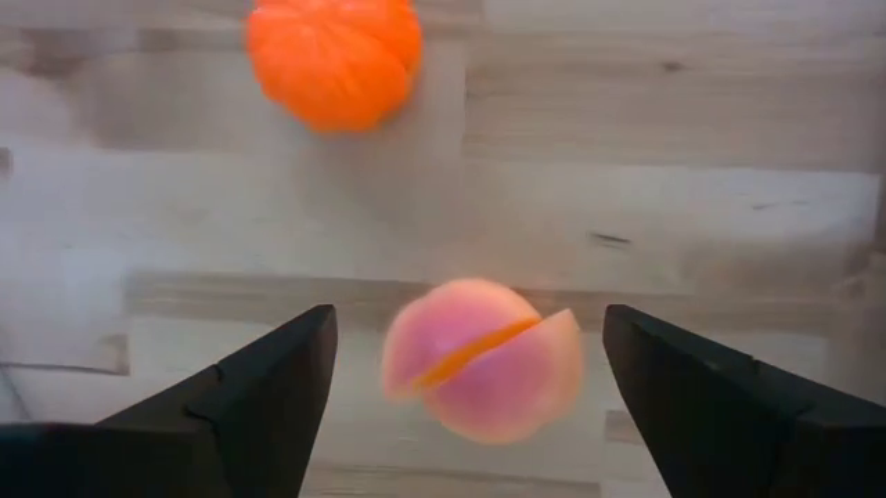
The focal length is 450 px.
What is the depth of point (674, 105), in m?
0.149
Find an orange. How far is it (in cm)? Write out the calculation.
Pixel: (335, 60)
Edge pixels: (252, 65), (420, 65)
Apparent span = 420 - 252 = 168 px
True span ≈ 4.8 cm
Distance from the camera = focal length * true span / apparent span = 450 * 4.8 / 168 = 12.9 cm
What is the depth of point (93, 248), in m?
0.172
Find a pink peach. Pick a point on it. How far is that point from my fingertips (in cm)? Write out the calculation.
Where the fingertips would meet: pixel (485, 324), depth ≈ 10.9 cm
Pink peach: pixel (483, 361), depth ≈ 14.7 cm
Ahead = object depth - fingertip depth = 14.7 - 10.9 = 3.8 cm
Right of the fingertips ≈ 0.3 cm
Down from the fingertips ≈ 1.9 cm
Total distance = sqrt(ahead^2 + right^2 + down^2) = sqrt(3.8^2 + 0.3^2 + 1.9^2) = 4.3 cm
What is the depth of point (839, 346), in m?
0.153
